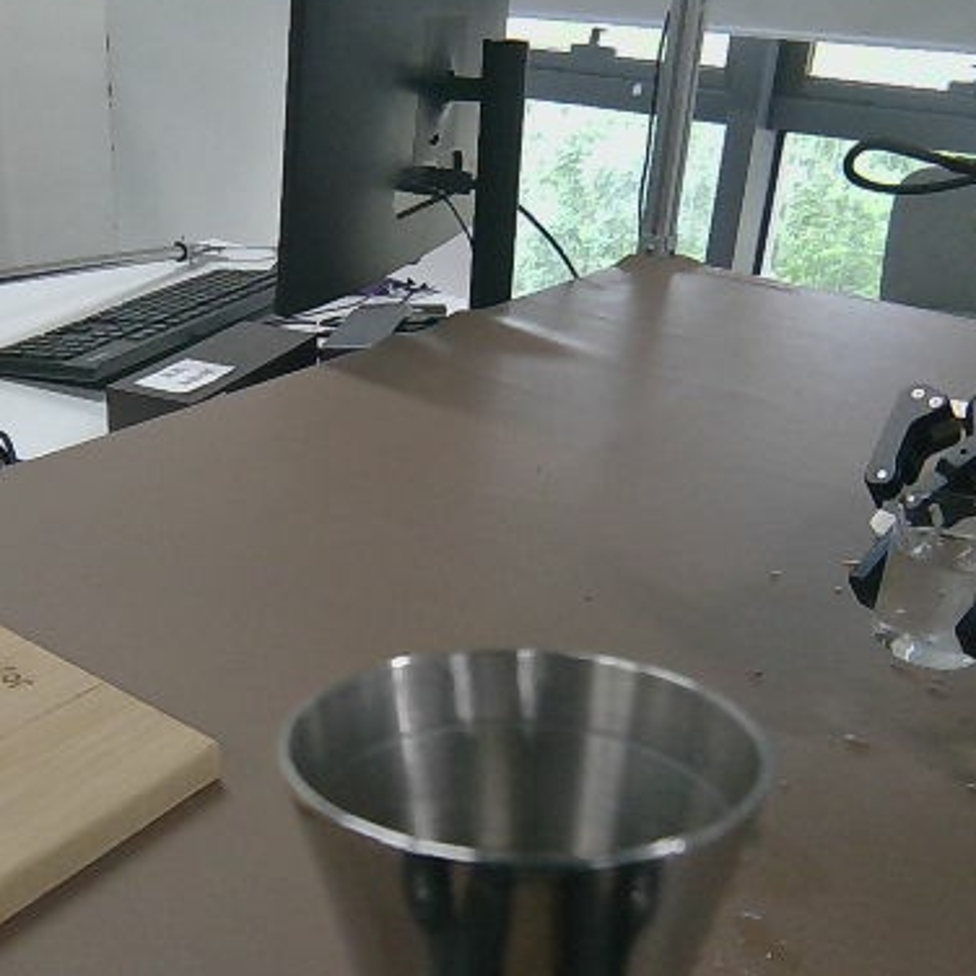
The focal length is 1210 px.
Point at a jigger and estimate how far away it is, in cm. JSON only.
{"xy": [525, 816], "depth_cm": 22.3}
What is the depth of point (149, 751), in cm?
45.0
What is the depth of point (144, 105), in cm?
231.8
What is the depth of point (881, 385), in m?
0.982
